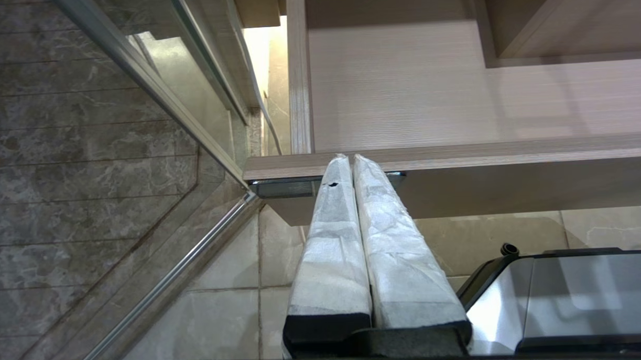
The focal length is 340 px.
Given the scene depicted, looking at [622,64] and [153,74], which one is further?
[622,64]

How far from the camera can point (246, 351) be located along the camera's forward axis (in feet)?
1.409

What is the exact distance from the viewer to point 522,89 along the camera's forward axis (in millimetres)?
327

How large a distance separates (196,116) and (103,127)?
0.310 meters

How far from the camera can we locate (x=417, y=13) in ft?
1.154

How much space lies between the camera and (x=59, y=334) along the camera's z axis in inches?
16.77

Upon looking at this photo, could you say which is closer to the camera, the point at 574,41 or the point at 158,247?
the point at 574,41

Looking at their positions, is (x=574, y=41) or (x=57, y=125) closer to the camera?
(x=574, y=41)

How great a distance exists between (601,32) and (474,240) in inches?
11.09

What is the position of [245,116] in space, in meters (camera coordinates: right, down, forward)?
(-0.112, -0.091, 0.488)

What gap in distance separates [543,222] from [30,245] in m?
0.720

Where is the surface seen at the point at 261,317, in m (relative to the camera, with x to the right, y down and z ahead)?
(-0.081, 0.183, 0.443)

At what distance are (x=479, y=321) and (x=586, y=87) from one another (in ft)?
0.804

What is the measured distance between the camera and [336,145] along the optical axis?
31.5cm

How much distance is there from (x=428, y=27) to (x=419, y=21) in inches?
0.48

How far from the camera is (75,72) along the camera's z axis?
1.734 feet

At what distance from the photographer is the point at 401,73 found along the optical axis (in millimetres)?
335

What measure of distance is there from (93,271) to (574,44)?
611 mm

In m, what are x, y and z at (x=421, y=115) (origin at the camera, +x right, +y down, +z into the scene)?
(0.093, -0.060, 0.324)

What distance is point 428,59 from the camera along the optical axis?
1.110ft

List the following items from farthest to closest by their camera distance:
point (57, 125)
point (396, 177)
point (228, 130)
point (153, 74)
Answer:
point (57, 125), point (228, 130), point (153, 74), point (396, 177)

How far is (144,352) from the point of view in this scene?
42.9 centimetres

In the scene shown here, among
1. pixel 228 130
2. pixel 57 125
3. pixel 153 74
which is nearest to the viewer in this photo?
pixel 153 74
